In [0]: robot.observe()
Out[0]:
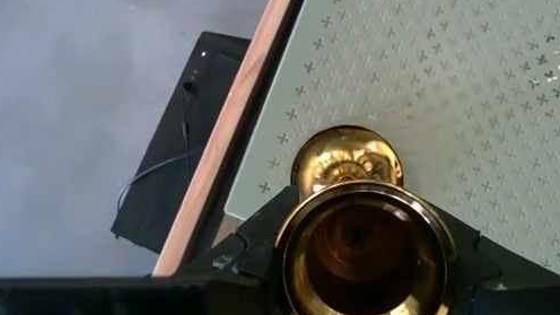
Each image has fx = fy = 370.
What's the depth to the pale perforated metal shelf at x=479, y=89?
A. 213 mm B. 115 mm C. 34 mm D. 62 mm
A.

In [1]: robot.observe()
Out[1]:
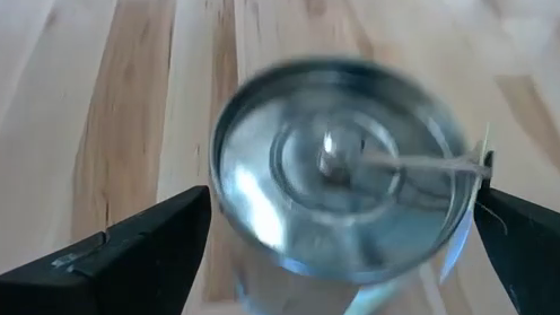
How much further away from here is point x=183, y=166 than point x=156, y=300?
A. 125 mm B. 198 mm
A.

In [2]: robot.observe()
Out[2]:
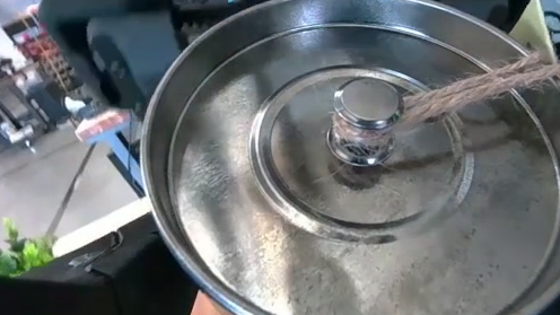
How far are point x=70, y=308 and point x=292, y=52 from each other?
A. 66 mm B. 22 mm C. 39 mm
A.

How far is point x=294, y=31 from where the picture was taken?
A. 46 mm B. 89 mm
B.

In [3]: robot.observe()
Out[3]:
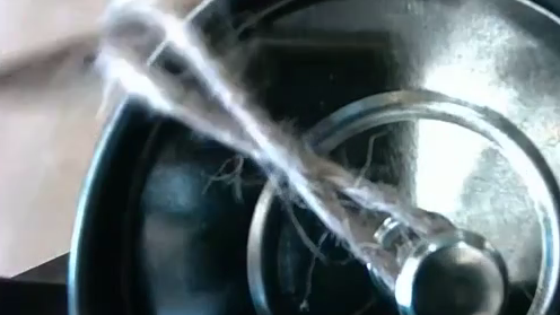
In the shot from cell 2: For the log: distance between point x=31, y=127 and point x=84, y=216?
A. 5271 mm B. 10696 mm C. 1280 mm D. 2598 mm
D.

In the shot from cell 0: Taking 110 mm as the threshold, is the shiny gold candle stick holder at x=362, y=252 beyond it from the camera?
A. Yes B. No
B.

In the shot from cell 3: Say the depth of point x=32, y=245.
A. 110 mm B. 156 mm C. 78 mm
A.

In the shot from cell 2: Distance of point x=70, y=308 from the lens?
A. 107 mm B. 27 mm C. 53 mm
C.

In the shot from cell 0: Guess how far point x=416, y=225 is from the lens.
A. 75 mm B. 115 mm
A.

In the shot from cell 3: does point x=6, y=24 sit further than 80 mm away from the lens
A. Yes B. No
A.

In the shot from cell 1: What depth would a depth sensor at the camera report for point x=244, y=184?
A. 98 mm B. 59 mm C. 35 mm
A.

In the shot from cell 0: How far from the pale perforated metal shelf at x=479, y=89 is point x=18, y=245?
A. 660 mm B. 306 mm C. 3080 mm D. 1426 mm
D.

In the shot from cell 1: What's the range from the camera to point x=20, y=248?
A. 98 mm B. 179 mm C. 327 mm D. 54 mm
B.

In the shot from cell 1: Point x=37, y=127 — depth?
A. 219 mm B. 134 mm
A.

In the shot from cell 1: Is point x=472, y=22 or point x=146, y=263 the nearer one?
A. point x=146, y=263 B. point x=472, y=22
A.

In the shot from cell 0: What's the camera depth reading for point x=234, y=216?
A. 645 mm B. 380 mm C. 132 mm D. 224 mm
D.

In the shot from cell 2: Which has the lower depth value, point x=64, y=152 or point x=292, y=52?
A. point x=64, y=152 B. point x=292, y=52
B.

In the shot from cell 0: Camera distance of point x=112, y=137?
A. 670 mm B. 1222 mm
B.

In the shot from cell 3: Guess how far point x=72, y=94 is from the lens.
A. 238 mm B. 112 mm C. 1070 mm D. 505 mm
B.

